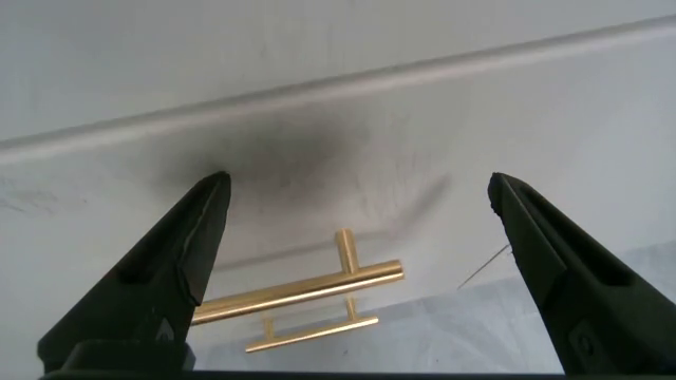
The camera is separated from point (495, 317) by 59.1 cm.
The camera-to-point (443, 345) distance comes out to 58.1 cm.
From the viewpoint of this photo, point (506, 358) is 56.4 cm away.
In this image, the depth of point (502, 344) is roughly 57.5 cm.
